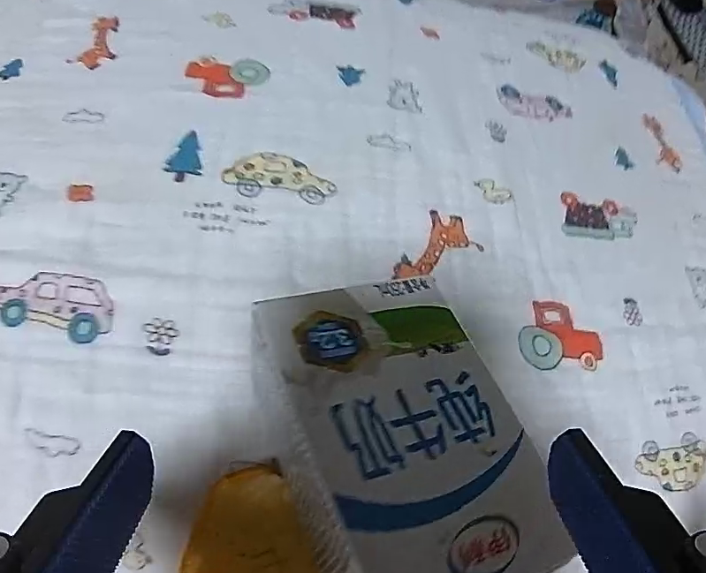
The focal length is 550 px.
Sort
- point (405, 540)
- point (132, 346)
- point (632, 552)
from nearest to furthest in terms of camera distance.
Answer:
point (632, 552) → point (405, 540) → point (132, 346)

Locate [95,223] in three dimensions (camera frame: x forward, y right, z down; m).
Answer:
(0.215, -0.110, -0.027)

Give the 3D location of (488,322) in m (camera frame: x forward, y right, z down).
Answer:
(0.230, 0.058, 0.016)

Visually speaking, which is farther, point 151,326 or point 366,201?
point 366,201

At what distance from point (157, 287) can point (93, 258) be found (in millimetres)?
32

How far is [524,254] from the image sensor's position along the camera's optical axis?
253 millimetres

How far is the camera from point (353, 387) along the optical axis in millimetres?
150

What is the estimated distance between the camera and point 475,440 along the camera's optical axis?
0.475 ft

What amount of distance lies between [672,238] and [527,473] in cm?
22.1

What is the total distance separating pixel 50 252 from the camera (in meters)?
0.204

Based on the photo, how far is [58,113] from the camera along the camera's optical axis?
0.789 ft

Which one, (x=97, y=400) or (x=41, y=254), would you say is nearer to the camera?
(x=97, y=400)

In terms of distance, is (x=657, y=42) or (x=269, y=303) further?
(x=657, y=42)

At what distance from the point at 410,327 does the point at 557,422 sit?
3.62 inches

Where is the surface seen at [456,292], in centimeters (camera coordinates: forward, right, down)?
(23.4, 4.5, 0.3)

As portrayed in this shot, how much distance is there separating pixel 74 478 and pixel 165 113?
0.584ft

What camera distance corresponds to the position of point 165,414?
0.184 meters

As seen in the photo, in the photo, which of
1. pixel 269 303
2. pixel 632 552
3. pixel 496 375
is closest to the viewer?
pixel 632 552

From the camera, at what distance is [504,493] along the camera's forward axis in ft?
0.442

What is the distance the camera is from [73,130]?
0.237 meters

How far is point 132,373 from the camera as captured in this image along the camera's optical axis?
0.188m

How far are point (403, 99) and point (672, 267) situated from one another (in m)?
0.182

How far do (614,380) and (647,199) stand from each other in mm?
134
